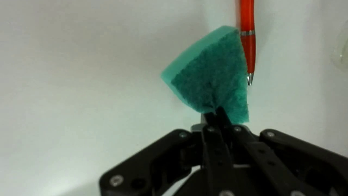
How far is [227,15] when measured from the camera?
0.18 meters

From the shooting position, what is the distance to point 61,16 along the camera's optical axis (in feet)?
0.49

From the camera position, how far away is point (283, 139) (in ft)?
0.38

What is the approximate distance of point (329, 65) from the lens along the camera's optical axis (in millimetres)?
226

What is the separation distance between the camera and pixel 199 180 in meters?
0.09

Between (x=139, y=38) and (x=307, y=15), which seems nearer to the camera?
(x=139, y=38)

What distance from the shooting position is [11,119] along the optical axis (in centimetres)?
17.7

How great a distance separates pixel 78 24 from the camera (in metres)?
0.15

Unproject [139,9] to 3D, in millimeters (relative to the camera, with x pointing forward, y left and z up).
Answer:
(159, 28, 71)

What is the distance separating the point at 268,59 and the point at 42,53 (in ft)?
0.68

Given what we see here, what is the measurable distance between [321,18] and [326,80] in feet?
0.25

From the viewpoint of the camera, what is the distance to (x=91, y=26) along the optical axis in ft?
0.52

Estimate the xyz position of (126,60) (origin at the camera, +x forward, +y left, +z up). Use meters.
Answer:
(0.175, 0.043, 0.033)

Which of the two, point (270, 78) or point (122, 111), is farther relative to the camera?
point (270, 78)

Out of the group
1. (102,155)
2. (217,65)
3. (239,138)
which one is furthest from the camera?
(102,155)

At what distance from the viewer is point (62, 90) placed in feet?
0.57

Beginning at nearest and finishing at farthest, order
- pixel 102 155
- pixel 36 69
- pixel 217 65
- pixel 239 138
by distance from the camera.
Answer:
pixel 239 138, pixel 217 65, pixel 36 69, pixel 102 155

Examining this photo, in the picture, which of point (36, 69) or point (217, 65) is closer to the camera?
point (217, 65)

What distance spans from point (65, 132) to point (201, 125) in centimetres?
13.8

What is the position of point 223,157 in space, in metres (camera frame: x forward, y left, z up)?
(0.093, -0.022, -0.027)

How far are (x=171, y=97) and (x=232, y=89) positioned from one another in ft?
0.22

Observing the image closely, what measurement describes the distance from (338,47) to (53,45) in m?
0.28

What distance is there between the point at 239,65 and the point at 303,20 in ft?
0.34
